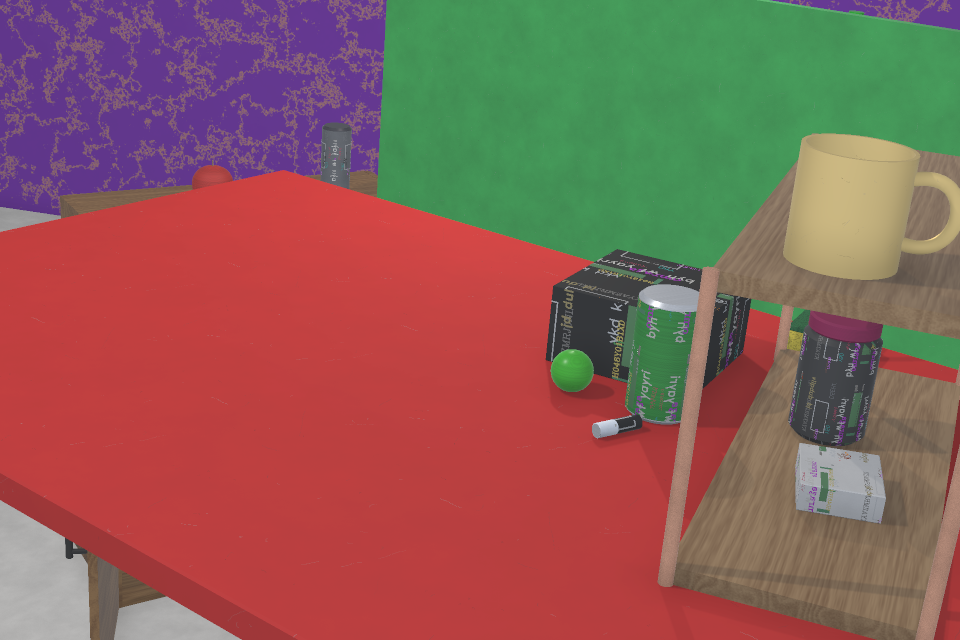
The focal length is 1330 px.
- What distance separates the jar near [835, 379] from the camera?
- About 1196 mm.
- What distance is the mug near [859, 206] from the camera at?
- The camera is 906 mm from the mug near [859, 206].
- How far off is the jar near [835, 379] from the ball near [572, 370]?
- Close to 254 mm.
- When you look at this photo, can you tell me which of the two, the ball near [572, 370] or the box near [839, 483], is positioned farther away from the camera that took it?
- The ball lies farther out.
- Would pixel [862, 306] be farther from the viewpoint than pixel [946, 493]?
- No
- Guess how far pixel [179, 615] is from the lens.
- The camera is 2352 mm from pixel [179, 615].
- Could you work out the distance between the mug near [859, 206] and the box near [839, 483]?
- Approximately 289 mm.
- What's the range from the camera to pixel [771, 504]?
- Close to 1109 mm.
